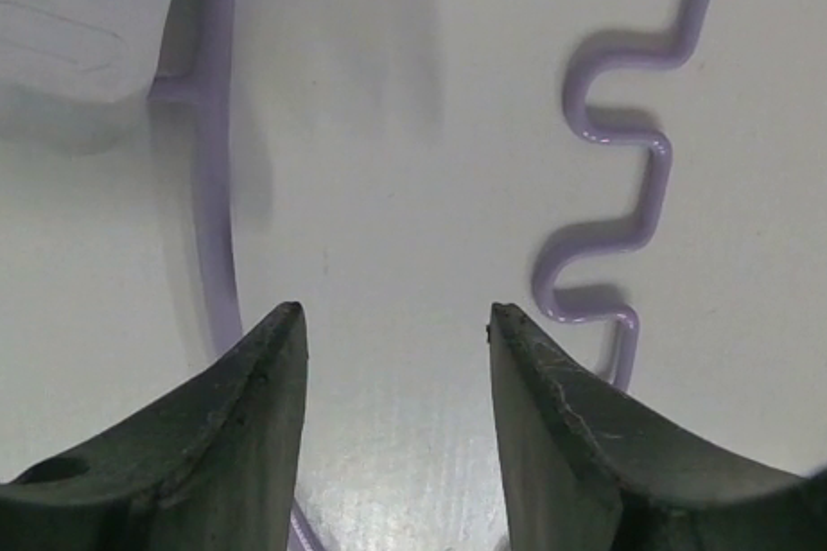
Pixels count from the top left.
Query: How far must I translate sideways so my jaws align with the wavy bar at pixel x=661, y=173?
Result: Right 6.8 cm
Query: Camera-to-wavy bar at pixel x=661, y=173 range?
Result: 20.0 cm
